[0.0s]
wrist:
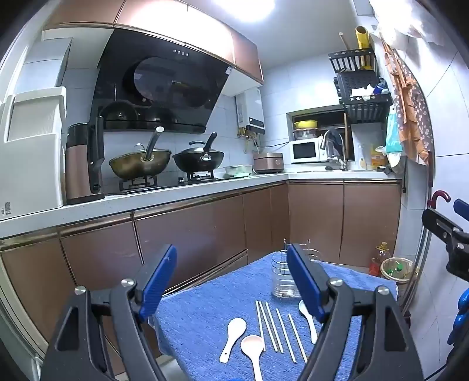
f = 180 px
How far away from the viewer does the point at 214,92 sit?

111.5cm or so.

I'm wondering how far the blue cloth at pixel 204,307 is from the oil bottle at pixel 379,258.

They're about 110.0cm apart.

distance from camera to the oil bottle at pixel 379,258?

Close to 82.0cm.

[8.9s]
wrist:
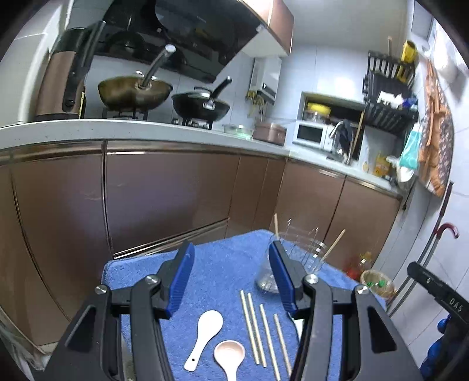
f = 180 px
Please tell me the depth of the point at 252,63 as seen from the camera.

The point at 252,63 sits about 135.9cm away.

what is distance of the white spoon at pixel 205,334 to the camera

The camera is 25.0cm from the white spoon at pixel 205,334.

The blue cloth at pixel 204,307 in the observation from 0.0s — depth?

Maybe 45.3cm.

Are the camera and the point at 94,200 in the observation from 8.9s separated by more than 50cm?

No.

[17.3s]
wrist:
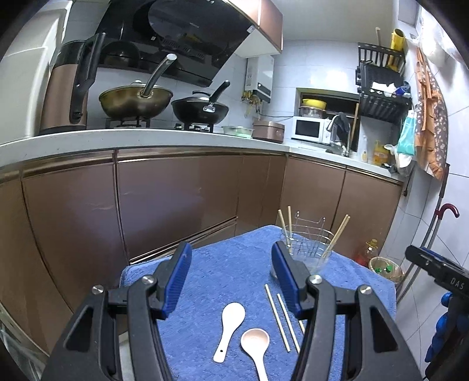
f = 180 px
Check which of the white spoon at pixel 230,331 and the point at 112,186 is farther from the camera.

The point at 112,186, by depth.

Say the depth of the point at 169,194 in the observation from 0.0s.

Looks like 59.7cm.

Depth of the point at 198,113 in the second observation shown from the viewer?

Close to 80.1cm.

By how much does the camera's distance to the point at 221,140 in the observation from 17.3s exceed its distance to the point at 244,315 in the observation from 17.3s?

Estimated 34.2cm.

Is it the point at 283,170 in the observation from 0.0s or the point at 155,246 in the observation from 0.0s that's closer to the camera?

The point at 155,246 in the observation from 0.0s is the nearer one.

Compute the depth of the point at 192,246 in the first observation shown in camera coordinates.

About 68.8cm from the camera.

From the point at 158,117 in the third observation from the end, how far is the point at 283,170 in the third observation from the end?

Best guess: 137.1cm.

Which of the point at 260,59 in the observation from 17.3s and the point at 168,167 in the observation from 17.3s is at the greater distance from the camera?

It would be the point at 260,59 in the observation from 17.3s.

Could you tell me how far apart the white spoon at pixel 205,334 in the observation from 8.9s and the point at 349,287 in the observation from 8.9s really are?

Close to 44.5cm.

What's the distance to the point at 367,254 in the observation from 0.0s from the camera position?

99.9cm.

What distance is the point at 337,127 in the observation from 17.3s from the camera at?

133.7cm, roughly.

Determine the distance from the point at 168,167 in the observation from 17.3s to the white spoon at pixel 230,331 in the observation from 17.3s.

roughly 45.0cm

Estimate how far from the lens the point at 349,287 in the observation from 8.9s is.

Roughly 41.9cm from the viewpoint.

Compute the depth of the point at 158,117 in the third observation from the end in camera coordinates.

Maybe 102.4cm.

